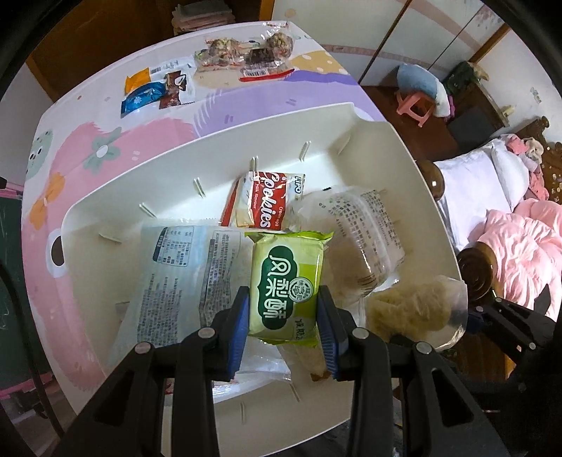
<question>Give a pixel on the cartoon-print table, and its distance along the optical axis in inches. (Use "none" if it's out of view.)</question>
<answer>(140, 133), 8.8 inches</answer>
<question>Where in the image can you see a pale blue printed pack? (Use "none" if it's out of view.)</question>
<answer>(183, 274)</answer>
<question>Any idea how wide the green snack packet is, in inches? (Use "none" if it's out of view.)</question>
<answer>1.4</answer>
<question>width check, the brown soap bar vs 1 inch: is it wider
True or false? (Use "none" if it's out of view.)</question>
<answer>none</answer>
